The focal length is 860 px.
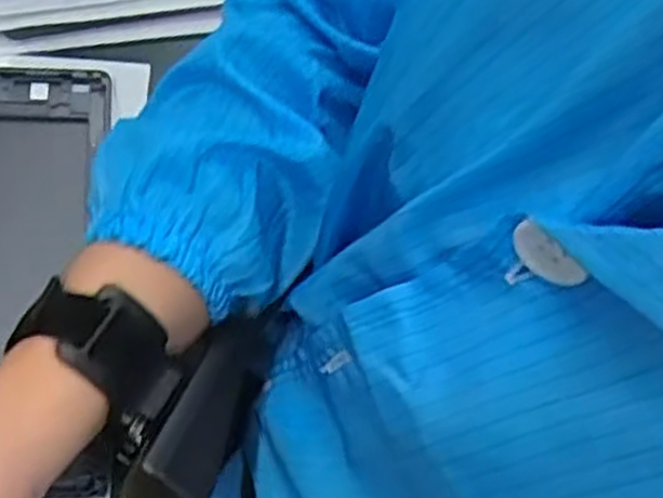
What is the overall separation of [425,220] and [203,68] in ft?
0.479

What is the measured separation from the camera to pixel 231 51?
0.352 meters

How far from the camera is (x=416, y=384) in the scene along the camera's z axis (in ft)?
0.850

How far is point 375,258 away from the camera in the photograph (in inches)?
11.22

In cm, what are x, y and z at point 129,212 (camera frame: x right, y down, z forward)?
(-8.1, -1.4, 33.7)

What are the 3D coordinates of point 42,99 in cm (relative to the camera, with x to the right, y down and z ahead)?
(-16.8, -8.7, 47.6)

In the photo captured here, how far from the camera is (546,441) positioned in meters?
0.226

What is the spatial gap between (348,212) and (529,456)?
14.3cm

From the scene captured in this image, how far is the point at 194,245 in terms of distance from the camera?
33.7cm

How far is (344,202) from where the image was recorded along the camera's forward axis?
349 millimetres

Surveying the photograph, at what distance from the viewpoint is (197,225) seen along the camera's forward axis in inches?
13.20

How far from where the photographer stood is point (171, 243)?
33.2 cm

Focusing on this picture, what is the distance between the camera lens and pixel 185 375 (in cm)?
33.7

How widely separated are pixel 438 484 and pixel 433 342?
4.0cm

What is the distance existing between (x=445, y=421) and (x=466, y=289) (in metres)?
0.037

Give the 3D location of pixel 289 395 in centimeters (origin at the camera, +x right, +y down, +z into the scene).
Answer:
(-2.0, 6.5, 38.8)

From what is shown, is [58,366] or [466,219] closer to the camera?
[466,219]

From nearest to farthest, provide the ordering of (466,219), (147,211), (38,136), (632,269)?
(632,269) < (466,219) < (147,211) < (38,136)

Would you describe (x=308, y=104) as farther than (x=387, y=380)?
Yes

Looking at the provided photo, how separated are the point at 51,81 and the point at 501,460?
35.6 centimetres

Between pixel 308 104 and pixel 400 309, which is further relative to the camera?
pixel 308 104

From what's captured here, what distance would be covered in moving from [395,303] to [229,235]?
0.311ft

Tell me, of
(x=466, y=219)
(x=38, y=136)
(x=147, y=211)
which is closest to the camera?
(x=466, y=219)
